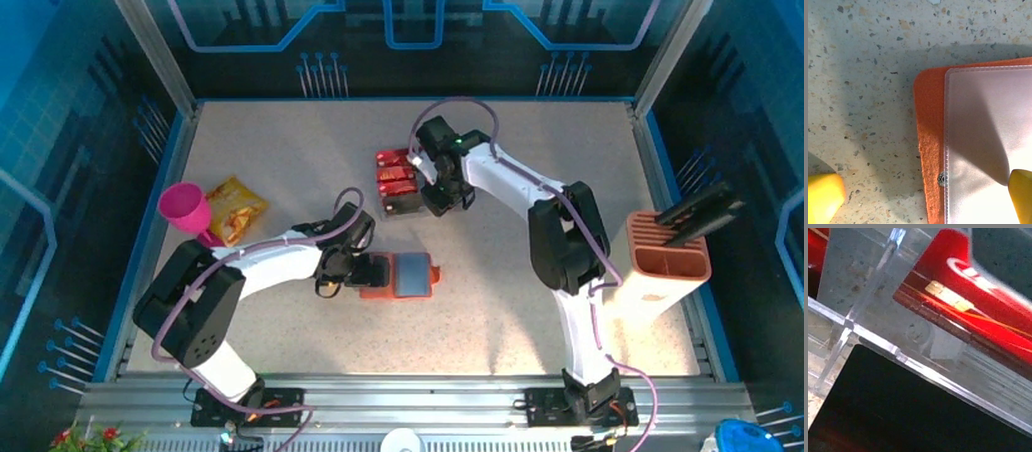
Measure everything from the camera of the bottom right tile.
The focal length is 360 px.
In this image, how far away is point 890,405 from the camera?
0.111 metres

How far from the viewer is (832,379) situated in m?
0.133

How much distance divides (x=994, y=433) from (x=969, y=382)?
0.069ft

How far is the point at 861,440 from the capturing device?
0.101m

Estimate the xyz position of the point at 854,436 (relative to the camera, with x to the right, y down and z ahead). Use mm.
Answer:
(-19, 27, 101)

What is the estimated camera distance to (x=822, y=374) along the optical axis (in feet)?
0.434

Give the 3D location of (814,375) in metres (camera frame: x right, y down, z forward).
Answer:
(-0.039, 0.013, 0.132)

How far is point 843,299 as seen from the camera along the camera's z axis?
12.6cm

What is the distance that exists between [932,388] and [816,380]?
0.044m

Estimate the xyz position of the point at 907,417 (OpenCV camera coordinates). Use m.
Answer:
(-0.004, 0.025, 0.111)

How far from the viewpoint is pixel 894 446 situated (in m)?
0.104

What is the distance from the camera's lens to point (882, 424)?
0.350 ft

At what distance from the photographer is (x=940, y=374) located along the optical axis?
132mm

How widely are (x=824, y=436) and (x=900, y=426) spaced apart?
23 mm

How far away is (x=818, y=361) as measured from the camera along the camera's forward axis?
132 millimetres

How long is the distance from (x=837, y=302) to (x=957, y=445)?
0.064 meters
